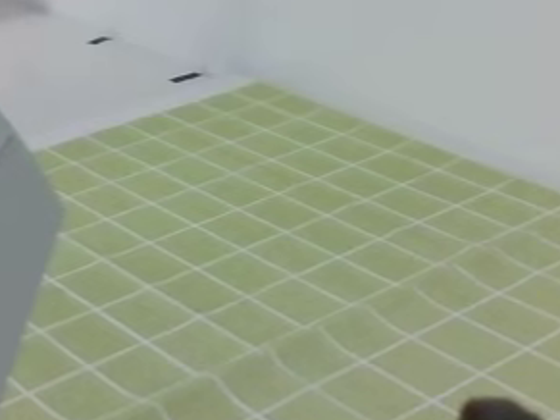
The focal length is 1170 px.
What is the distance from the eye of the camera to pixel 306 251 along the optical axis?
75.1 cm

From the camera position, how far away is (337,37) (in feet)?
3.194

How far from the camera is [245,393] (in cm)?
60.2

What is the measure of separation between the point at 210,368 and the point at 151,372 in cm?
3.2

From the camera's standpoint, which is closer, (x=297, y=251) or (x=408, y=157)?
(x=297, y=251)

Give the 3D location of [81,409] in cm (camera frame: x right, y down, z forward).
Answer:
(-10.0, 10.1, 58.2)

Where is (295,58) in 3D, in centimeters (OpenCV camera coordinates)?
(1.3, -12.9, 101.5)

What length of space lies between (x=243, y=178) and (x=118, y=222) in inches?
4.53

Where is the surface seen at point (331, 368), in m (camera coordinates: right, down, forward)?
(0.028, 0.085, 0.628)

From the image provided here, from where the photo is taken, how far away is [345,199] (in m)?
0.828

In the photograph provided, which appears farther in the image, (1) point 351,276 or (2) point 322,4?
(2) point 322,4

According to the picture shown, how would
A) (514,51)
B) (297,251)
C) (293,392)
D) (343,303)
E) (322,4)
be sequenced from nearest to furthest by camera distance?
1. (293,392)
2. (343,303)
3. (297,251)
4. (514,51)
5. (322,4)

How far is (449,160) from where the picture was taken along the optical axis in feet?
2.938

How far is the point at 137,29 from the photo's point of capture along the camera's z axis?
117.0cm

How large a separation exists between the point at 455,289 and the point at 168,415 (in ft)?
0.701

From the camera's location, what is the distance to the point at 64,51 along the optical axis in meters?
1.157

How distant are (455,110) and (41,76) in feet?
1.298

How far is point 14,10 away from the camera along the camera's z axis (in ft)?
4.191

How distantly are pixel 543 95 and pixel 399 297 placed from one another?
224 mm

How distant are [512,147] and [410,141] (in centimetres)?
8.4

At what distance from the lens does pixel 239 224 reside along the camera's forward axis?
2.569 ft

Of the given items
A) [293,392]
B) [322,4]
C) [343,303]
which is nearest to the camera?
[293,392]

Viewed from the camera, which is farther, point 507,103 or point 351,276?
point 507,103
